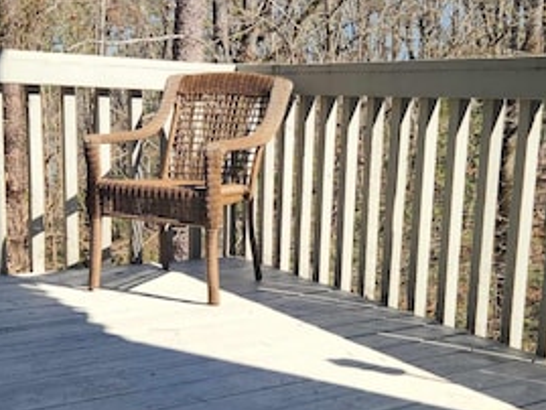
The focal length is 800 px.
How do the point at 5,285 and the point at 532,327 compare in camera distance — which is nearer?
the point at 5,285

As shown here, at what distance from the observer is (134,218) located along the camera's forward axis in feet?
9.46

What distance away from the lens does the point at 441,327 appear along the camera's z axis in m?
2.69

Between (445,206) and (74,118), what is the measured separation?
62.1 inches

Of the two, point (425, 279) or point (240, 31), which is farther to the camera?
point (240, 31)

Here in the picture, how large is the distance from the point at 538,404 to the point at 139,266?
2.07 m

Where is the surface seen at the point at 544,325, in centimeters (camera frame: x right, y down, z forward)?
(81, 36, 236)

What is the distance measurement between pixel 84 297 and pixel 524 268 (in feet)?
5.20

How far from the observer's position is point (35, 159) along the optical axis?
320 centimetres

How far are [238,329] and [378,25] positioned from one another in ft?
23.5

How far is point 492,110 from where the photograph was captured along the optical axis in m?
2.50

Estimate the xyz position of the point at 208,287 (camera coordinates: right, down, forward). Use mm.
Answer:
(-238, 305, 2975)

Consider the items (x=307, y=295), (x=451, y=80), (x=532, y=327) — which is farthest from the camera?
(x=532, y=327)

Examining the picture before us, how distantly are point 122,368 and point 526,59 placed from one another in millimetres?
1436

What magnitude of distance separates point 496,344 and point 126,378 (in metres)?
1.15

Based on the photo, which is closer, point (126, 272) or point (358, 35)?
point (126, 272)

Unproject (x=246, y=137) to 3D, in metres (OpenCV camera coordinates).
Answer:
(-0.10, -0.25, 3.01)

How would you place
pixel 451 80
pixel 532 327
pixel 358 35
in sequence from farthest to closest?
pixel 358 35
pixel 532 327
pixel 451 80

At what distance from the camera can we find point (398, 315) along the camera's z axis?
284 cm

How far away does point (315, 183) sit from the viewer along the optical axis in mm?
3754

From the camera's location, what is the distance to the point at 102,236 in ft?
10.5

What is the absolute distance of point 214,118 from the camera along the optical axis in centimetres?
344

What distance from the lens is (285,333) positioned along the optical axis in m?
2.57
